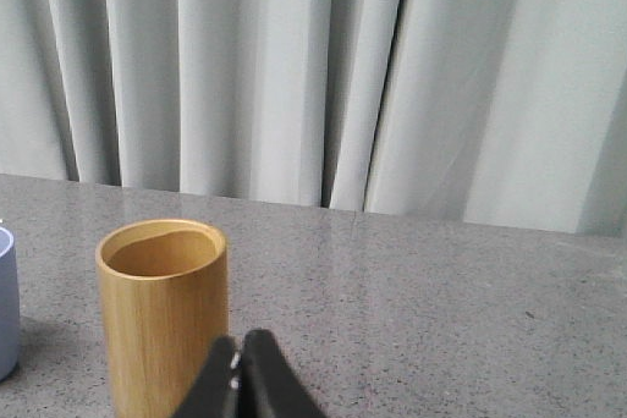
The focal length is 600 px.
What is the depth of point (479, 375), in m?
0.46
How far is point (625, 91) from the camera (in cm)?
61.4
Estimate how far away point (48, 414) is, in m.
0.42
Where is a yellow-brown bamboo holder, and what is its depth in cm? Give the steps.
Pixel: (159, 292)
Endpoints: (105, 337), (226, 323)
Span in pixels = √((226 − 105)² + (337 − 323)²) = 122 px
Physical span ≈ 7.4 cm
Depth = focal length × physical span ÷ span in pixels = 600 × 7.4 ÷ 122 = 36.4 cm
